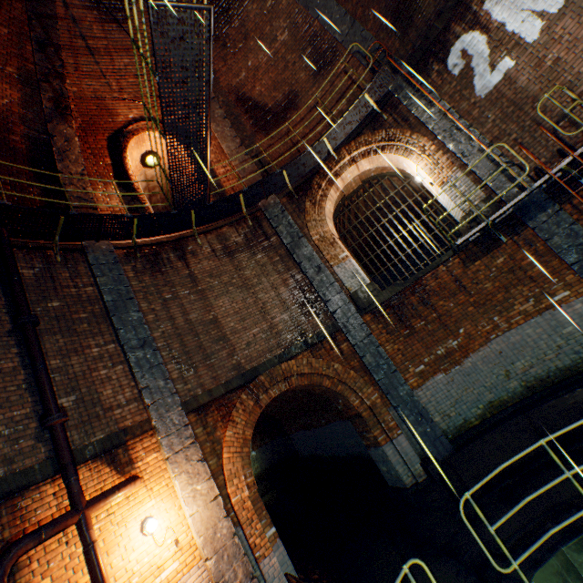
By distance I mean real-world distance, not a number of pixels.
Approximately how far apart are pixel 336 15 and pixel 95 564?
46.5ft

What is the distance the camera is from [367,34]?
8.90 metres

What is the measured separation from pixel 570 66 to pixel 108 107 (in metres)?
12.3

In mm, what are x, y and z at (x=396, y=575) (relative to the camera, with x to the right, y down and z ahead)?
(2098, 5658, 5812)

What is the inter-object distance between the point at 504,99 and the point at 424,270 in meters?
4.55

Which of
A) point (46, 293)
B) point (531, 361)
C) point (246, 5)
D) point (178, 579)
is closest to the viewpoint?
point (178, 579)

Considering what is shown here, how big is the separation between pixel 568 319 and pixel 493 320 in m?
1.51

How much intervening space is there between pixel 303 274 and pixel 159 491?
21.4ft

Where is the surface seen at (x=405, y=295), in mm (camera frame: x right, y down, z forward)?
(3416, 122, 8711)

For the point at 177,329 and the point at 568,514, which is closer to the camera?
the point at 568,514

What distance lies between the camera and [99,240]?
7.93 m

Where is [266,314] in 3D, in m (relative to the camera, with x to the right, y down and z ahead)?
(-0.76, 0.71, 8.85)

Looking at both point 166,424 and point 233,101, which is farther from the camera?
point 233,101

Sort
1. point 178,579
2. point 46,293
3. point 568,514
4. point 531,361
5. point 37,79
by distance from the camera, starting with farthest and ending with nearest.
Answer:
point 37,79
point 531,361
point 46,293
point 178,579
point 568,514

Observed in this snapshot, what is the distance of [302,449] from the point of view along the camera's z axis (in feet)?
53.7

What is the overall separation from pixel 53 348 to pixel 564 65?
40.5ft

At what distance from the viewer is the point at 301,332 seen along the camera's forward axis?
8758mm

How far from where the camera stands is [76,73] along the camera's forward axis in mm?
8812

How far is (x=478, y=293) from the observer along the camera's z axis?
26.2 ft

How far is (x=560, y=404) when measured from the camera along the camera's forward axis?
22.5ft

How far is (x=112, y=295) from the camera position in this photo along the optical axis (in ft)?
23.7

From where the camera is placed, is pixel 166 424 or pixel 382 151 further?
pixel 382 151

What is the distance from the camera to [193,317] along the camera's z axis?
817cm
